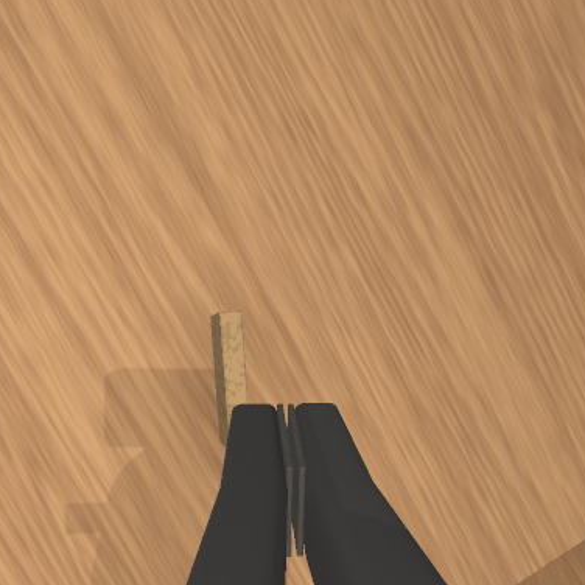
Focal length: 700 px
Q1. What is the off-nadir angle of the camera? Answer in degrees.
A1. About 15°

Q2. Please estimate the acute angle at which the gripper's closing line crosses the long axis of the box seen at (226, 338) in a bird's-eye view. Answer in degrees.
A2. About 86°

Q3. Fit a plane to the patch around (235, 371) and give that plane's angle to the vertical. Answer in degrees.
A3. About 89°

